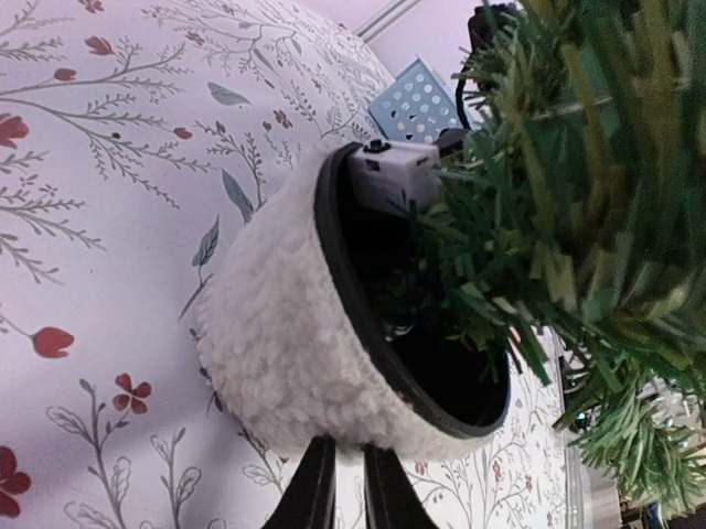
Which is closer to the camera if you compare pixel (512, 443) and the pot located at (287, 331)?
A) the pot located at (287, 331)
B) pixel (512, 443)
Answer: A
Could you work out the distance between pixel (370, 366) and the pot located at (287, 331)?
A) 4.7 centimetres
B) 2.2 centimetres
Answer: B
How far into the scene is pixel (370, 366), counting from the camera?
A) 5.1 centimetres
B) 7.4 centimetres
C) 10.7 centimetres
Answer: B
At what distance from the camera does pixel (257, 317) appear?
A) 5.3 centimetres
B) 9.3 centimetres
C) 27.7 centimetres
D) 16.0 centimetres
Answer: B
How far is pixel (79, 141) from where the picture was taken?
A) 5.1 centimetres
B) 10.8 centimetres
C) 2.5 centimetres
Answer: B
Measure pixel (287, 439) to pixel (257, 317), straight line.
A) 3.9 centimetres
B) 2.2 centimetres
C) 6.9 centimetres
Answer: A
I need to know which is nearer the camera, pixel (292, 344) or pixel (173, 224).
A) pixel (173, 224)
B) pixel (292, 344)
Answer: B
